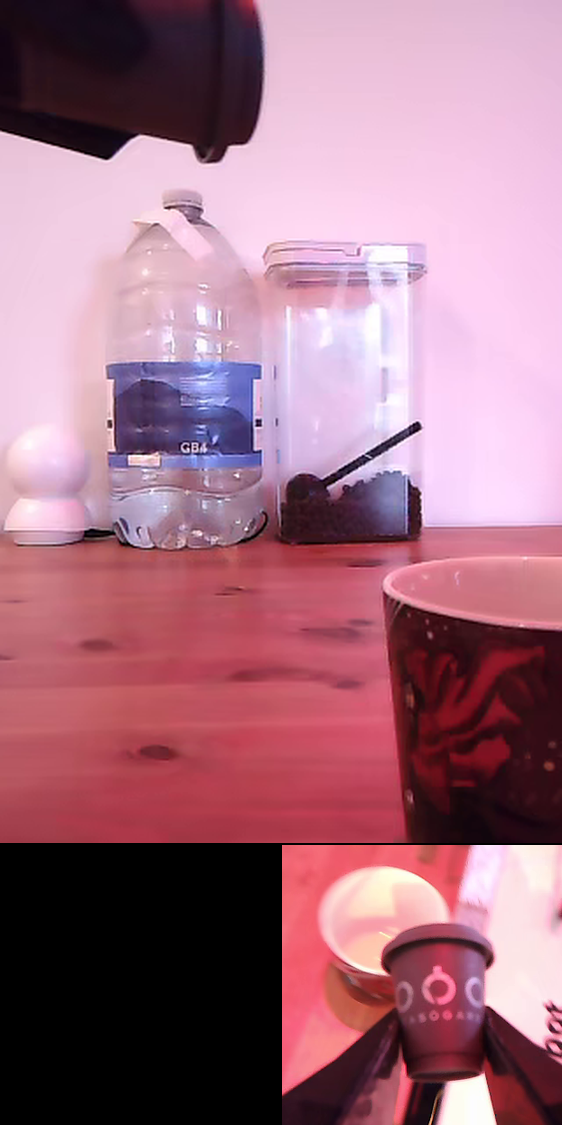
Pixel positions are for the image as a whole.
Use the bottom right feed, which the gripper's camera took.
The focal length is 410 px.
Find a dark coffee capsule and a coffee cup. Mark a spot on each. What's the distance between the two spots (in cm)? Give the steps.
Dark coffee capsule: pixel (439, 997), depth ≈ 10.7 cm
Coffee cup: pixel (380, 921), depth ≈ 31.5 cm
Difference in the image plane ≈ 4.2 cm
Depth difference = 31.5 - 10.7 = 20.8 cm
Distance = √(difference in the image plane² + depth difference²) = √(4.2² + 20.8²) = 21.2 cm
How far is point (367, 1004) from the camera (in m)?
0.313
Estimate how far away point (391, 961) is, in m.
0.120
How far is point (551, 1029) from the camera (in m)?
0.318
